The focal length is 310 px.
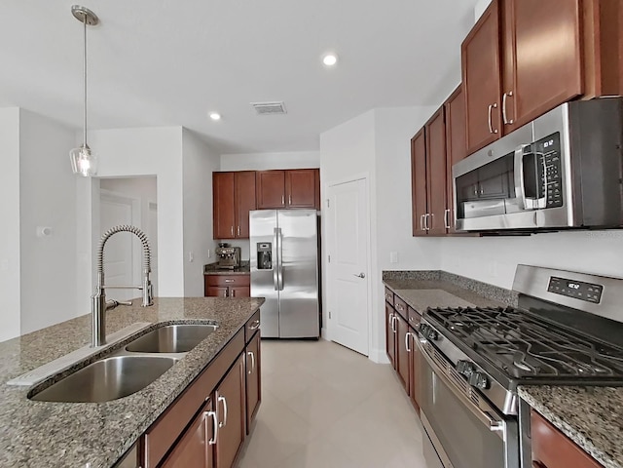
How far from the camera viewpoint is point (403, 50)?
2291mm

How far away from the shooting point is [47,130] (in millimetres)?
3453

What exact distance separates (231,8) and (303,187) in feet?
9.25

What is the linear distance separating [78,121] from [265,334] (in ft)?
11.2

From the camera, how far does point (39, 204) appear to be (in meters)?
3.35

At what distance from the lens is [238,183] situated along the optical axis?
4.70 m

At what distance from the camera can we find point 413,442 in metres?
2.04

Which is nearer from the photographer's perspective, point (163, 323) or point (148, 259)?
point (148, 259)

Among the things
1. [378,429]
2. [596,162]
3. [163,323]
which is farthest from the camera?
[378,429]

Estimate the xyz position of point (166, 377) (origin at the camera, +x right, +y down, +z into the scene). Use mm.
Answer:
(-483, 480, 1025)

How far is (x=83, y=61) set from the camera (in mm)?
2363

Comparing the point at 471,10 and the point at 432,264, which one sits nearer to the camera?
the point at 471,10

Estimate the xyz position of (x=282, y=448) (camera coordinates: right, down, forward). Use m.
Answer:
(-0.19, 1.40, 2.00)

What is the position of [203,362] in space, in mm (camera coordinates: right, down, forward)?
(-416, 495, 1186)

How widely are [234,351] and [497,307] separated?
1.61 meters

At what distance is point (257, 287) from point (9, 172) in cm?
290

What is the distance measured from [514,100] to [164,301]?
2462 millimetres

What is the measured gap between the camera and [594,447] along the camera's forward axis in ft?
2.16

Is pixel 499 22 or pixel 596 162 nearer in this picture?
pixel 596 162

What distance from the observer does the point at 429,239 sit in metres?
3.30

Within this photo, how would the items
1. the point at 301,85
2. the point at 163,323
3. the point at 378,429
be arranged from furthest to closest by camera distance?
the point at 301,85, the point at 378,429, the point at 163,323

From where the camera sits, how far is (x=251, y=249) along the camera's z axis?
419 centimetres

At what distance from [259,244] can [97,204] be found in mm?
2110
